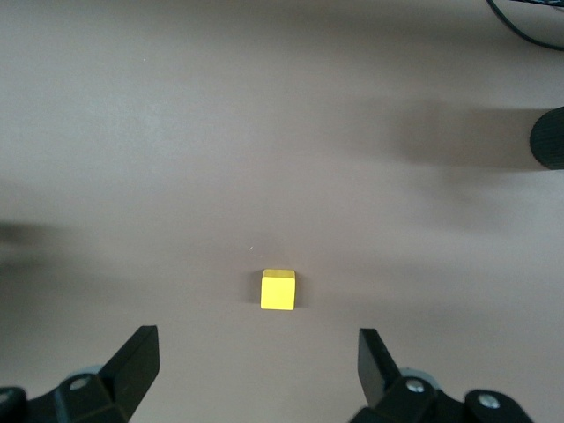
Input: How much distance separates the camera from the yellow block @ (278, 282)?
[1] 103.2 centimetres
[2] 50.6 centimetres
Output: [2]
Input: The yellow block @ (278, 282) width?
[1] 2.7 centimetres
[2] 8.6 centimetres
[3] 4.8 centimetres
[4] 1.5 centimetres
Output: [3]
